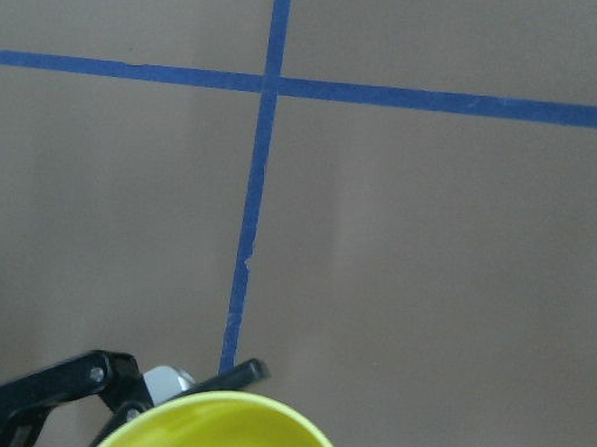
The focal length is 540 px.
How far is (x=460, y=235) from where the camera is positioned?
0.928ft

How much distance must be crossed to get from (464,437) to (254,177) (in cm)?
18.3

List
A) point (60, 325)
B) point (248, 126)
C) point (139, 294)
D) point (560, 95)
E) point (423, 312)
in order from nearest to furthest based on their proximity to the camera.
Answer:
1. point (560, 95)
2. point (423, 312)
3. point (248, 126)
4. point (139, 294)
5. point (60, 325)

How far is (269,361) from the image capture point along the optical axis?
0.321 m

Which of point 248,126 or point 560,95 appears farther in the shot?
point 248,126

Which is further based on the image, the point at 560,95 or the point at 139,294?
the point at 139,294

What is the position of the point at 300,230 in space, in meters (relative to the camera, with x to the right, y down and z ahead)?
(0.001, 0.004, 0.310)

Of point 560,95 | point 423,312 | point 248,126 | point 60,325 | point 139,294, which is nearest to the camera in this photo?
point 560,95

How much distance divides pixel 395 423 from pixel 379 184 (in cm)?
13.2

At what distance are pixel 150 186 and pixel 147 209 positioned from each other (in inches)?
0.60

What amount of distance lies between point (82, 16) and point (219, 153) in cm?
13.5

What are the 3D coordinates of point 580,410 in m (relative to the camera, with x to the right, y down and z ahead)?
(0.138, 0.092, 0.271)

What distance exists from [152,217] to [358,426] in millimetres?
178

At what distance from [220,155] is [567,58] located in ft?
0.617

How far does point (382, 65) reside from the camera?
29.0 cm

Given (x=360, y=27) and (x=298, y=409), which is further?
(x=298, y=409)

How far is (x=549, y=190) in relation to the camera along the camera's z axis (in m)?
0.269

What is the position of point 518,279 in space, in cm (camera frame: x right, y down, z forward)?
(11.0, 2.8, 27.6)

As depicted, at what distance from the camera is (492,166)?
10.88 inches

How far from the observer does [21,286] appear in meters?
0.380

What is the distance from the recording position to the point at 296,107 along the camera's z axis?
30.6 cm

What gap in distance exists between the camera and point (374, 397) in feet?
0.994

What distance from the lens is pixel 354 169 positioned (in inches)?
11.73
